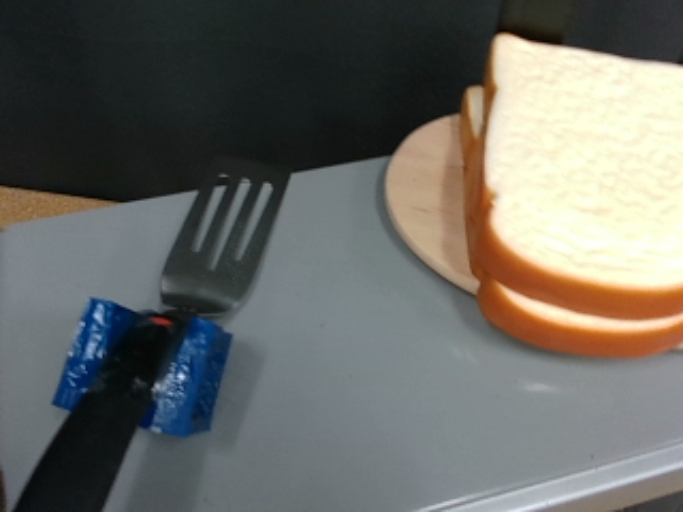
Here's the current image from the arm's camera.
* **metal spatula in frame:** yes
* **the surface at (248, 265) camera range:** 12.0 inches
